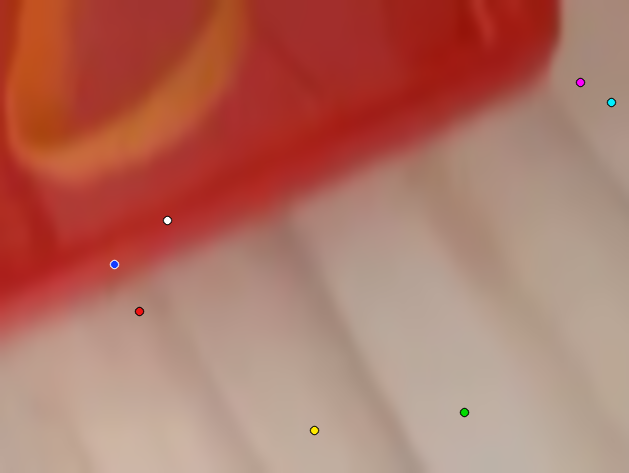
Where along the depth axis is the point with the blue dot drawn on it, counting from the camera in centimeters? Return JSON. {"answer_cm": 12.7}
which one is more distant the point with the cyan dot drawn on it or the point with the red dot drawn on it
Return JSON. {"answer": "point with the red dot drawn on it"}
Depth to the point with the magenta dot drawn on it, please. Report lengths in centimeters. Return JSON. {"answer_cm": 16.0}
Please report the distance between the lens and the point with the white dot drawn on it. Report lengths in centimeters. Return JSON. {"answer_cm": 12.5}
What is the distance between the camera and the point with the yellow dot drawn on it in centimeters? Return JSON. {"answer_cm": 18.4}
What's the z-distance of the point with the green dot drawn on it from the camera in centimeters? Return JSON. {"answer_cm": 17.3}
